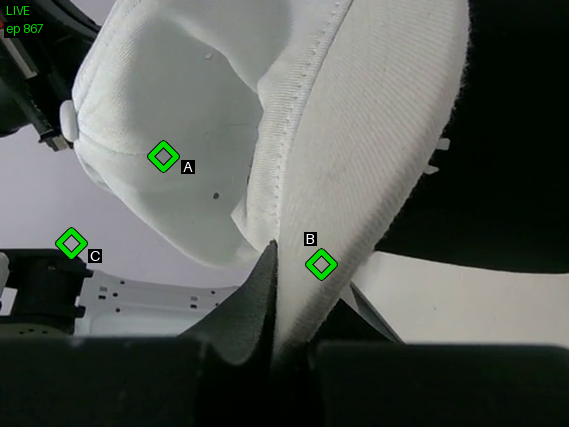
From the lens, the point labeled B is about 8.4cm away.
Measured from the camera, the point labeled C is 84.8cm away.
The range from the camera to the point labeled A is 20.2cm.
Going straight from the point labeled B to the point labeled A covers 13.7cm.
